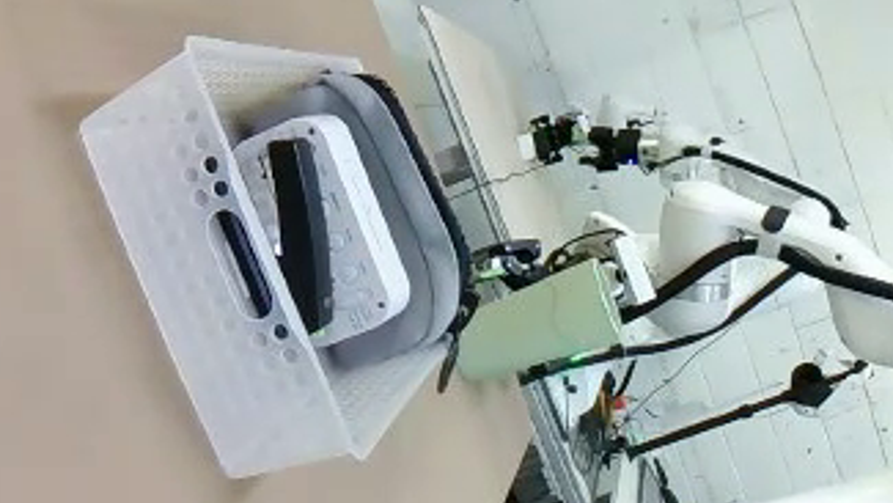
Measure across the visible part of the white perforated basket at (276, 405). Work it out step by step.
Actual size ≈ 20.9 cm
Edges: (202, 38), (323, 458)
Apparent size = √((323 − 202)² + (458 − 38)²) = 437 px
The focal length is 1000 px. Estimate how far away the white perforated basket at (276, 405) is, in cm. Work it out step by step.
Depth = focal length × actual size ÷ apparent size = 1000 × 20.9 ÷ 437 = 47.8 cm
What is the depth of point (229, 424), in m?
0.470
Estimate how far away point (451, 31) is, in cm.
217.3
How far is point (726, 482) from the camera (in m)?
3.836
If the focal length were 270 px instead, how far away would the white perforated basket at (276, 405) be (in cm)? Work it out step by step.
Depth = focal length × actual size ÷ apparent size = 270 × 20.9 ÷ 437 = 12.9 cm
